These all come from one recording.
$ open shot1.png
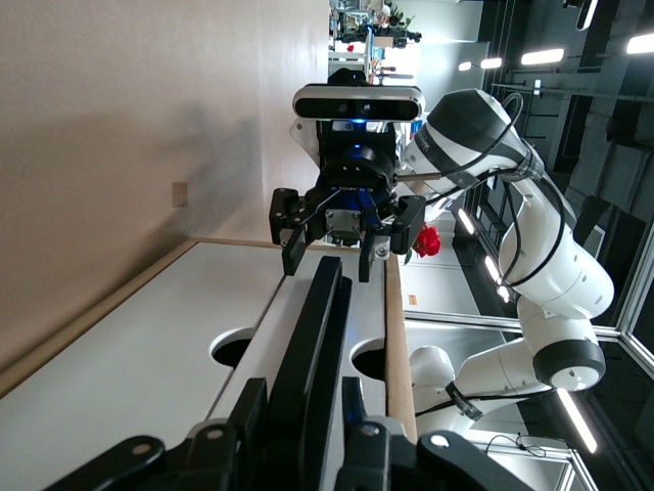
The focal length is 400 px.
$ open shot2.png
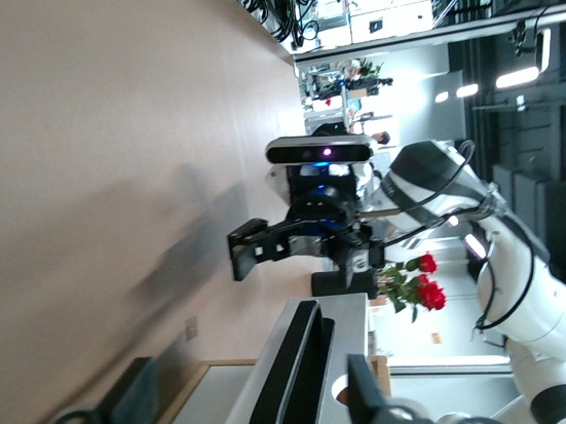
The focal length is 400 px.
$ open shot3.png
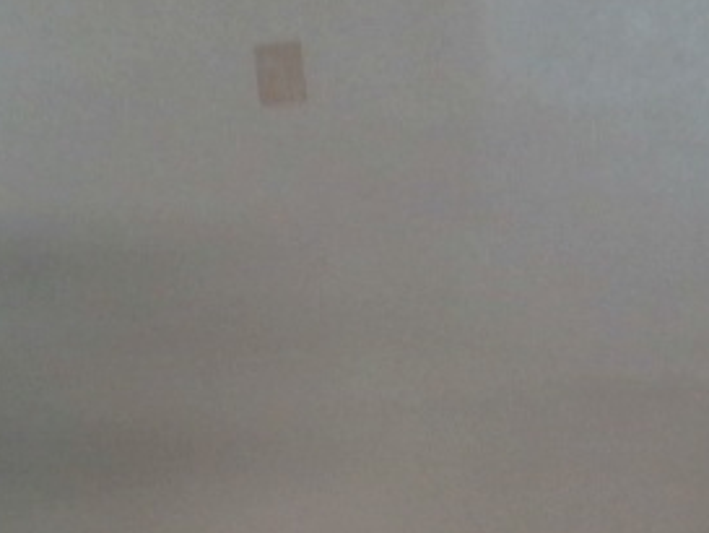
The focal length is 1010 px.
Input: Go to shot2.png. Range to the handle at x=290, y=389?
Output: 21 centimeters.
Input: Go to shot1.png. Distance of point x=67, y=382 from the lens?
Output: 20 centimeters.
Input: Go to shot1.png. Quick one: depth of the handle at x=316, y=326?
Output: 20 centimeters.
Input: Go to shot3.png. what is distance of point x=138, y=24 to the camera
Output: 52 centimeters.
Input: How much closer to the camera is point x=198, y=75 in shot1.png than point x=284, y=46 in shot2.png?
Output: 82 centimeters.
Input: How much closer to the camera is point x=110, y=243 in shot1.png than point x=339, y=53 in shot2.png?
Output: 105 centimeters.
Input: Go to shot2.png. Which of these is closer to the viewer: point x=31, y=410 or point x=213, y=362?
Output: Point x=31, y=410.
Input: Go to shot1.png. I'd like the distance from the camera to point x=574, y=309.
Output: 56 centimeters.
